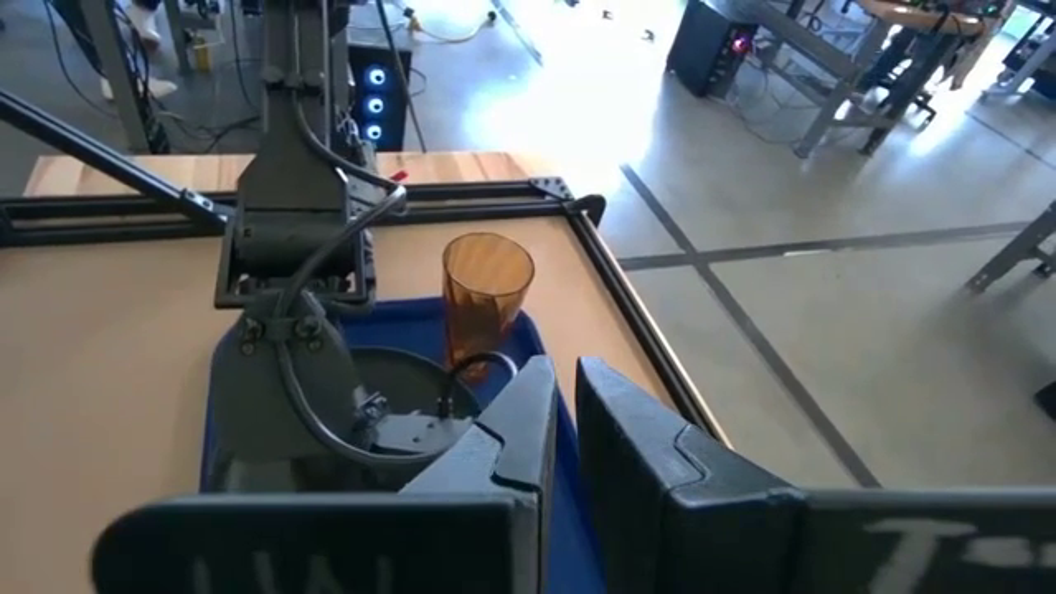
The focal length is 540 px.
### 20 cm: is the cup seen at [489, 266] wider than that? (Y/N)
N

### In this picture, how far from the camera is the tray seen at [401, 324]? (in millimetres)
About 676 mm

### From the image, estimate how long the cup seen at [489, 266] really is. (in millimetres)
About 123 mm

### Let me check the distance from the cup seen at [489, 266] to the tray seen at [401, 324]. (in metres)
About 0.171 m

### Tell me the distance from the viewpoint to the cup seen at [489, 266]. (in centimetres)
About 57.0 cm

